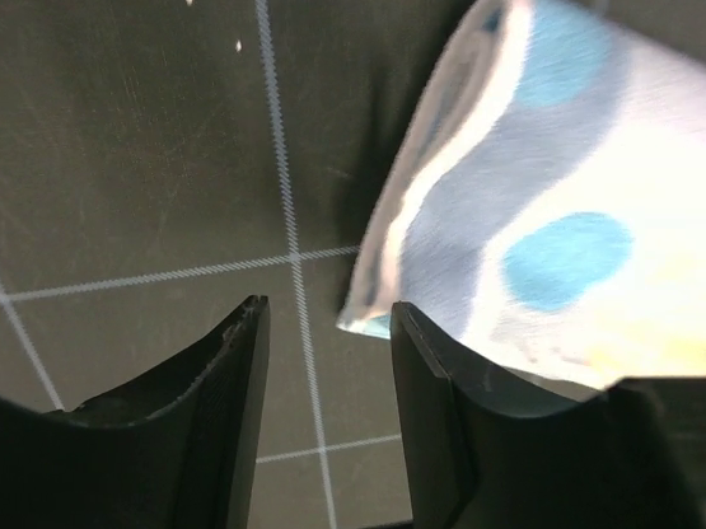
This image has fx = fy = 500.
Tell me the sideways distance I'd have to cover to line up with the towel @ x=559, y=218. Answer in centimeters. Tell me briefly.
7.8 cm right, approximately.

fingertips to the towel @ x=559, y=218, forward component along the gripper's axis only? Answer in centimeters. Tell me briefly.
Approx. 3.6 cm.

